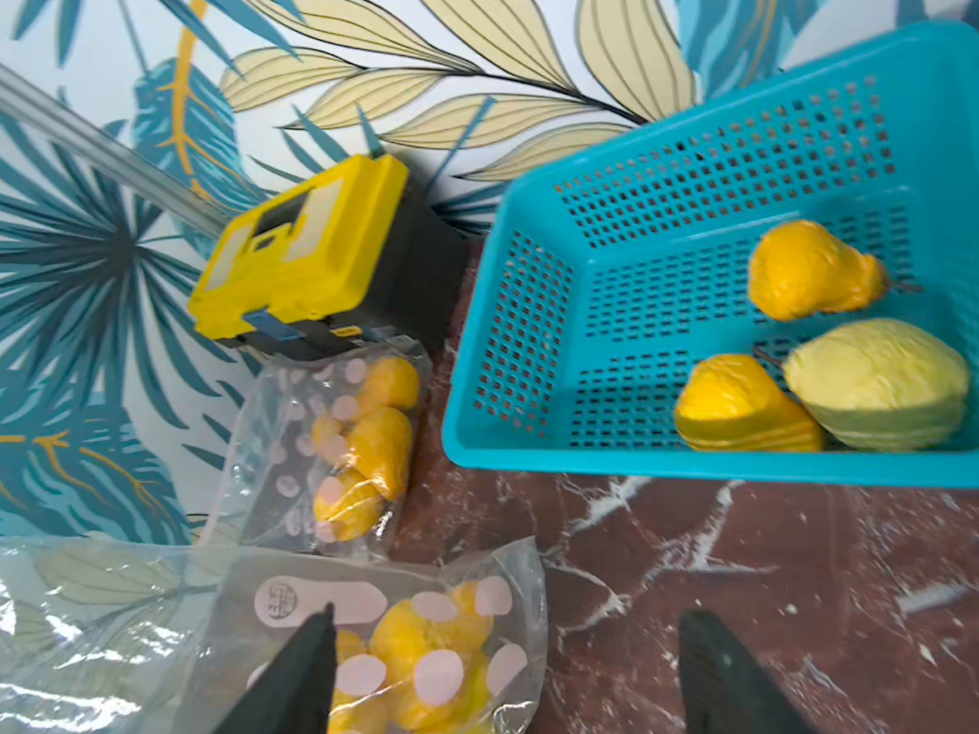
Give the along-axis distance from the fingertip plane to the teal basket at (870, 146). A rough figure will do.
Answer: The teal basket at (870, 146) is 34 centimetres ahead.
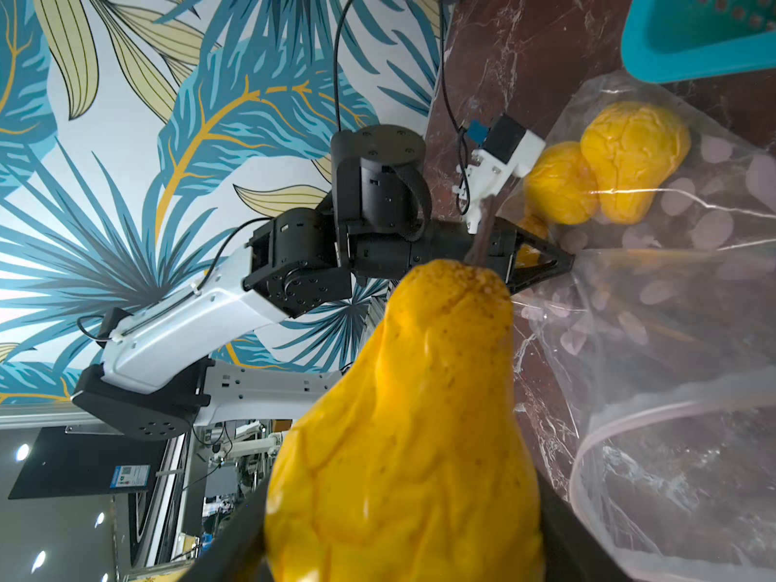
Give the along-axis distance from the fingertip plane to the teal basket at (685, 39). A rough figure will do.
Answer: The teal basket at (685, 39) is 17 centimetres ahead.
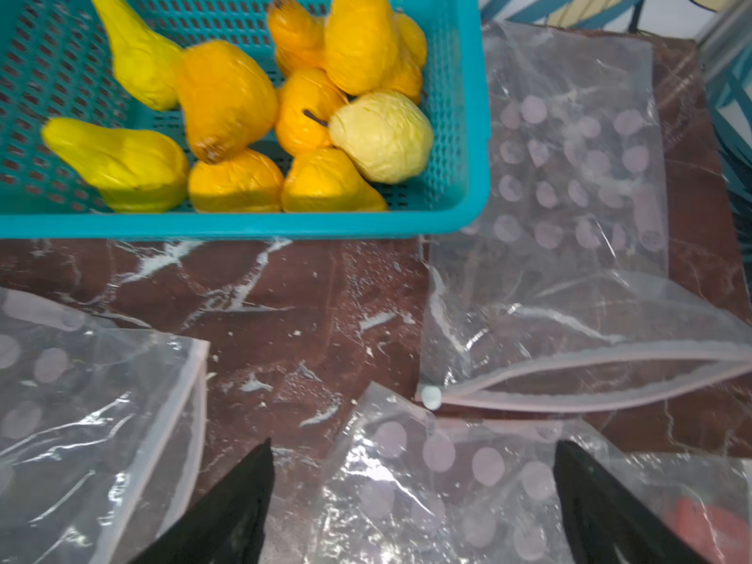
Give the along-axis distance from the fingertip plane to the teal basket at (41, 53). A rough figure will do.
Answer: The teal basket at (41, 53) is 23 centimetres ahead.
